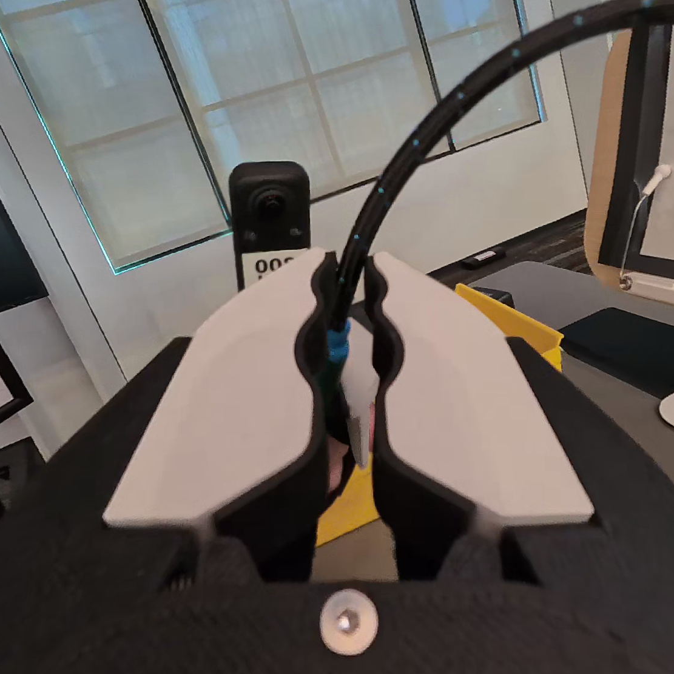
What's the as-the-crow-flies distance from the spot at pixel (324, 207) to the spot at pixel (413, 389) (feet)? Answer: 9.8
the spot at pixel (413, 389) or the spot at pixel (546, 212) nearer to camera Answer: spot at pixel (413, 389)
Judge whether the spot at pixel (28, 227) lies more than 3.7ft away from the camera. Answer: Yes.
What distance is there between the spot at pixel (28, 227) and the spot at pixel (483, 412) (feet)? Answer: 9.6
Does the spot at pixel (299, 410) lie beyond 0.14ft of the camera? Answer: Yes.
What is the distance between the camera and the spot at pixel (483, 412) (feet)? Answer: 0.3
Can you measure the spot at pixel (299, 410) to the spot at pixel (394, 110) (feet)? Answer: 10.7
Say the depth of the spot at pixel (394, 110). Use feet. Answer: 9.7
